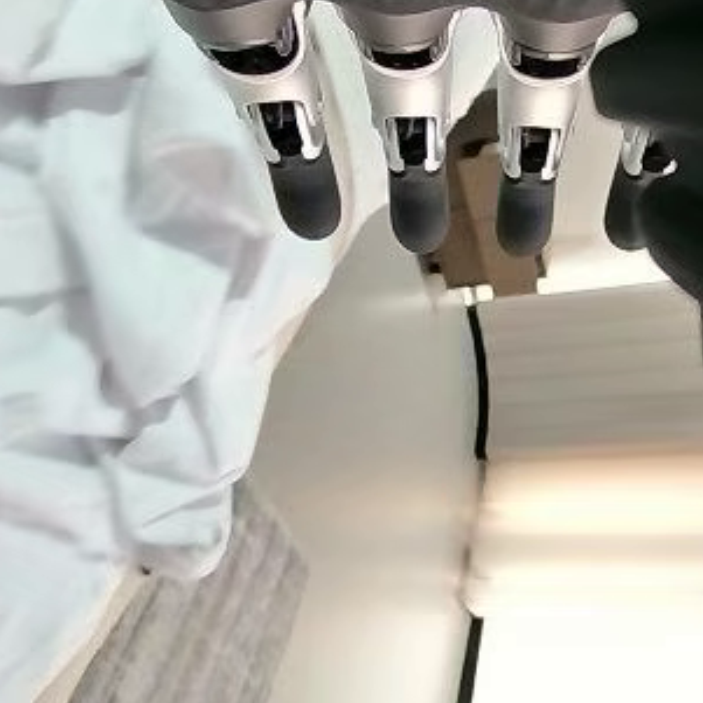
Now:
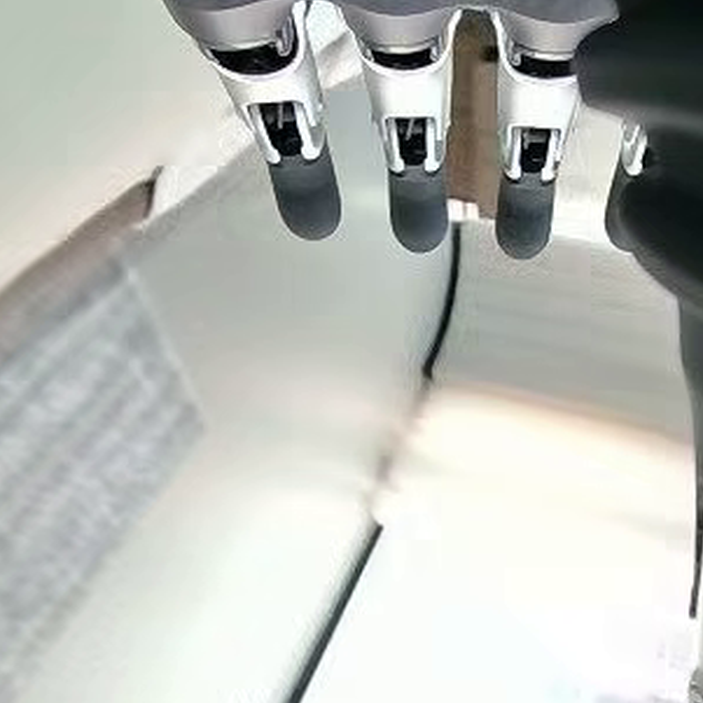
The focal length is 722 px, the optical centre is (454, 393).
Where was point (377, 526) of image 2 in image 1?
[475, 619]
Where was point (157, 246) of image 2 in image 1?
hidden
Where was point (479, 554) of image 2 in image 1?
[585, 621]
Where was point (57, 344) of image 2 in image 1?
hidden
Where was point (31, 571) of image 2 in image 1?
out of view
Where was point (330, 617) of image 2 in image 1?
out of view
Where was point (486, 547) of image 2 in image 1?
[591, 612]
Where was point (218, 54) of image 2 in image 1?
on the gripper
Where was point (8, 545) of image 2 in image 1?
out of view
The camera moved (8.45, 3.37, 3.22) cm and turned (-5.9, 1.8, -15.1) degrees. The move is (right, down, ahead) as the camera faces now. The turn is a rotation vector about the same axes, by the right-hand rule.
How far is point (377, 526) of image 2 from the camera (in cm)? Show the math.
Match in image 1: (475, 619)
Lens distortion: small
Without the rotation = (475, 619) rotated by (5.9, -1.8, 15.1) degrees = (404, 535)
Parallax in x = 404 - 377 = 27 px
Pixels from centre = 404 - 454 = -50 px
Depth = (focal length * move right - pixels from centre * move ahead) / parallax = (722 * 8.45 - (-50) * 3.22) / 27 = (6100.9 - (-161)) / 27 = 6261.9 / 27 = 231.9 cm
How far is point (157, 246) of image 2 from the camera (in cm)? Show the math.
Match in image 1: hidden, so can't triangulate
Depth by eye ≈ 107.8 cm
